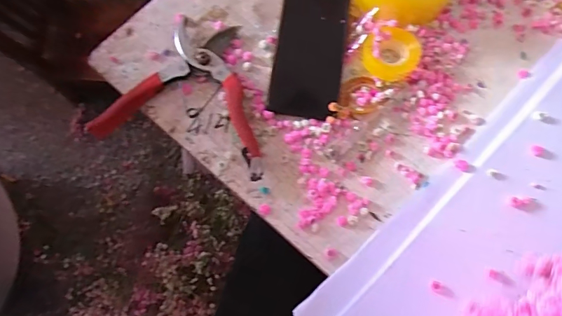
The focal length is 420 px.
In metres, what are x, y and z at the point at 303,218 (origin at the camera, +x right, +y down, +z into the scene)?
(0.022, 0.059, 0.412)

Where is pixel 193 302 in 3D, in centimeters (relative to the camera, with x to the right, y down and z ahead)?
(-17.0, 28.0, 82.3)

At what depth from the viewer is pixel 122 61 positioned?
1.535ft

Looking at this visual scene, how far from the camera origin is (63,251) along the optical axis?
1018 millimetres

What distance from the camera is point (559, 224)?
1.355 ft

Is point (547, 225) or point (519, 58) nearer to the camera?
point (547, 225)

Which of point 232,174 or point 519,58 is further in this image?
point 519,58

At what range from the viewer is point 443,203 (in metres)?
0.421

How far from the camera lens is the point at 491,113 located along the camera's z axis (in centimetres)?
45.5

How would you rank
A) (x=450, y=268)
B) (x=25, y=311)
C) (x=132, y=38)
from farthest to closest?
(x=25, y=311) → (x=132, y=38) → (x=450, y=268)

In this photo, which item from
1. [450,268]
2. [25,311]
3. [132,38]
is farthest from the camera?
[25,311]

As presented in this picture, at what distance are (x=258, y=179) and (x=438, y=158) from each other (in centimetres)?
18.8

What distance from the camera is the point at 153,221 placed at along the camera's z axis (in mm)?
944

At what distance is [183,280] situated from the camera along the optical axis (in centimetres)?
84.7

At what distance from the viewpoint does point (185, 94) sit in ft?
1.477

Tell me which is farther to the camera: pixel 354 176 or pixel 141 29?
pixel 141 29

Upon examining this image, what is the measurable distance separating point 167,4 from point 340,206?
30.3 centimetres

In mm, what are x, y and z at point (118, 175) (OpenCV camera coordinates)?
(-402, 43, 1053)

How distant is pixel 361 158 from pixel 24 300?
92.5cm

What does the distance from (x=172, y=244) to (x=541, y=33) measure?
779mm

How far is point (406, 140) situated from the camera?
1.461ft

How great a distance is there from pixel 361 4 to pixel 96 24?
0.822 m

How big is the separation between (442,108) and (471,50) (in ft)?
0.288
